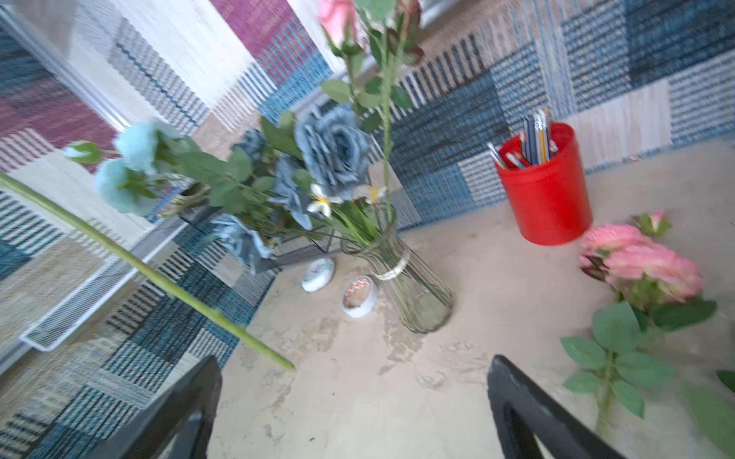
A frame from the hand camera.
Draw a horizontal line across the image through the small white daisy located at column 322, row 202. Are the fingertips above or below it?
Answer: Below.
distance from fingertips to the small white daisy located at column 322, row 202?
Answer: Around 22 cm.
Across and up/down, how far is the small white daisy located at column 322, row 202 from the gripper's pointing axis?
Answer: Left by 5 cm; down by 2 cm.
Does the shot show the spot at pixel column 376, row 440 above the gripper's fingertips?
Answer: No.
